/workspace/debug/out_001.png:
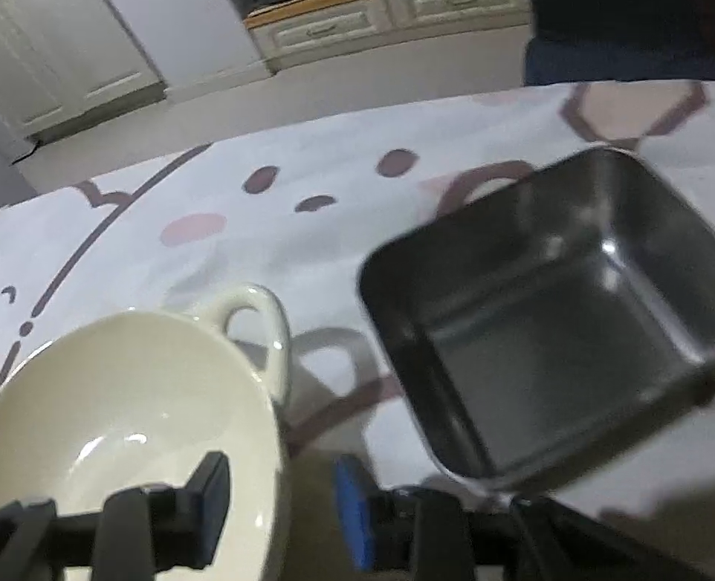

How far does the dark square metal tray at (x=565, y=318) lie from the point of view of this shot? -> Approximately 22.9 centimeters
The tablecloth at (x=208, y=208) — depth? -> Approximately 34.8 centimeters
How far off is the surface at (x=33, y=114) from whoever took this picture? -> Approximately 221.6 centimeters
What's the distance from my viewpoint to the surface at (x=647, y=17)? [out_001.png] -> Approximately 78.1 centimeters
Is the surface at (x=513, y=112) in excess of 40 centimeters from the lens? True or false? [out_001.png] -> False
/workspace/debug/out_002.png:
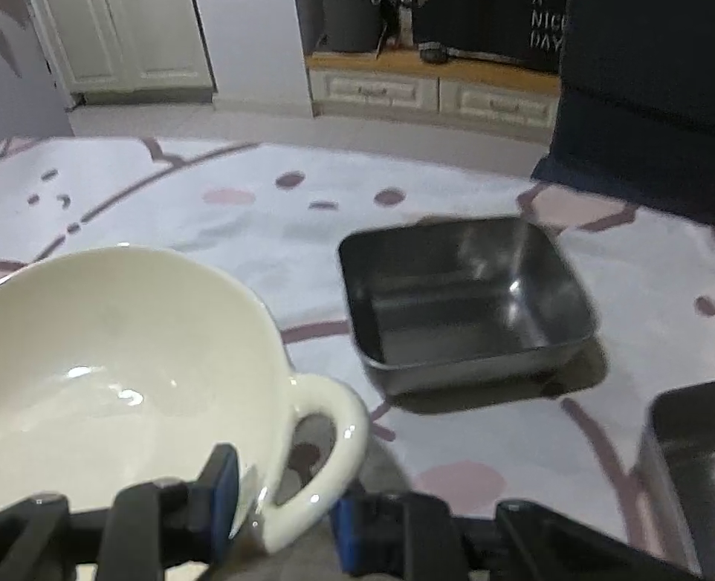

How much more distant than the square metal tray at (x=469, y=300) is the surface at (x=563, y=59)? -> Approximately 55.8 centimeters
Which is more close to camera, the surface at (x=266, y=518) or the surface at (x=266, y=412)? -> The surface at (x=266, y=518)
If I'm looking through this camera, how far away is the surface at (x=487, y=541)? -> Approximately 8.4 centimeters
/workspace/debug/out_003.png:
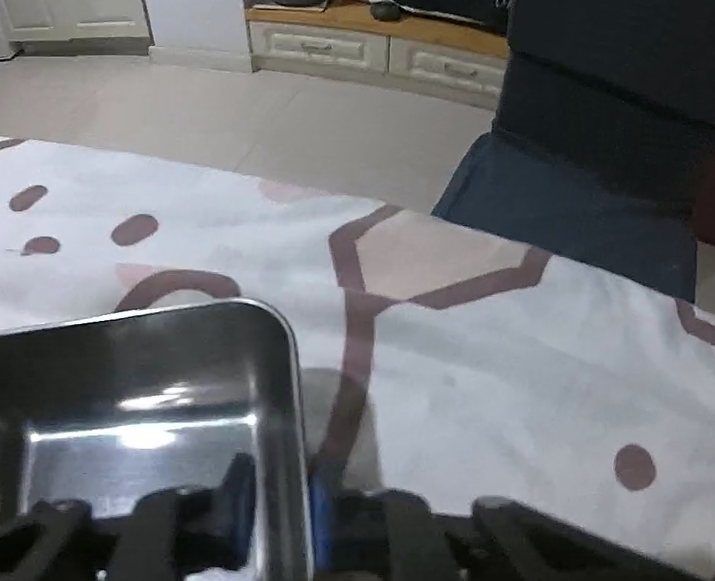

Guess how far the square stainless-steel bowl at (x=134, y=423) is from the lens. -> Approximately 18.8 centimeters
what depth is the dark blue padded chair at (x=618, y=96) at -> Approximately 74.7 centimeters
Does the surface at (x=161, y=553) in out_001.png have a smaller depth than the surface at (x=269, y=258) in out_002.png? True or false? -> True
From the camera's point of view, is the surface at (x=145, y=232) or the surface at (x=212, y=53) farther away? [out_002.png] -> The surface at (x=212, y=53)
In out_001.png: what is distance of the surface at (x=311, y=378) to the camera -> Approximately 25.0 centimeters
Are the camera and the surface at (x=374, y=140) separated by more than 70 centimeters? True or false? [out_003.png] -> True
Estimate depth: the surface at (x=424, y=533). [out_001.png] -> Approximately 7.9 centimeters
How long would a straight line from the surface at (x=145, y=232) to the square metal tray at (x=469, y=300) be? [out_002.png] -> Approximately 26.6 centimeters
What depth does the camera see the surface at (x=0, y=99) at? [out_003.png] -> Approximately 193.2 centimeters
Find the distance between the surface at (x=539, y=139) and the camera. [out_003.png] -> Approximately 87.0 centimeters
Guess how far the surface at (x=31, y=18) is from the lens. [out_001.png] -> Approximately 176.2 centimeters
